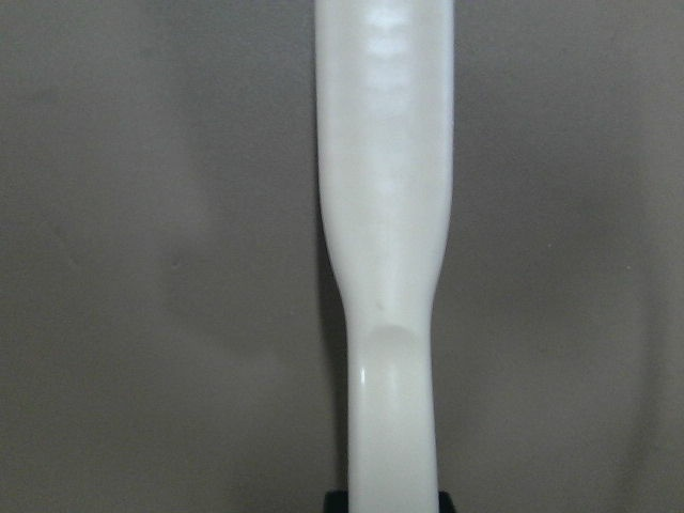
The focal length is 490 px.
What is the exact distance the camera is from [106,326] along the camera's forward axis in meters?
0.223

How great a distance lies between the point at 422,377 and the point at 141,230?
0.137 m

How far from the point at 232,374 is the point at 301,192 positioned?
0.290 ft

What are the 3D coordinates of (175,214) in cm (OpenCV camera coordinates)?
(-7.3, -1.8, 21.6)

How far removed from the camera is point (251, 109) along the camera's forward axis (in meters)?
0.211

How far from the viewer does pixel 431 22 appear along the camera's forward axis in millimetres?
175

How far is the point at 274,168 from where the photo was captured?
0.703 ft

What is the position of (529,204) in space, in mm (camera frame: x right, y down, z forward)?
(82, -22, 217)

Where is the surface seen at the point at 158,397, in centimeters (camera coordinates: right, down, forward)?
(-8.5, 6.5, 22.7)

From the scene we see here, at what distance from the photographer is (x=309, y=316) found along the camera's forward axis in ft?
0.730

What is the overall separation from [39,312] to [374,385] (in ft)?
0.525

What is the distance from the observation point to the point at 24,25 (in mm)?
206

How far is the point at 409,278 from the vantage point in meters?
0.167

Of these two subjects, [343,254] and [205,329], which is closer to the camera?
[343,254]

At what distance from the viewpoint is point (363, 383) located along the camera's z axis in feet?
0.528

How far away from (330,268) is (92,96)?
4.94 inches

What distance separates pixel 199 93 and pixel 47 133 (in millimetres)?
68

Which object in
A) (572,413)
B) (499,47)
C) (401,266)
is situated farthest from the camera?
(572,413)

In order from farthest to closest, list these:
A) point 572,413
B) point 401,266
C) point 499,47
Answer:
point 572,413, point 499,47, point 401,266

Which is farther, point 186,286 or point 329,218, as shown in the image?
point 186,286

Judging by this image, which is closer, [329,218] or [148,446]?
[329,218]

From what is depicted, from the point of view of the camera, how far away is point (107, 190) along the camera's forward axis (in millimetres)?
215

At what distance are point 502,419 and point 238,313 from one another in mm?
131
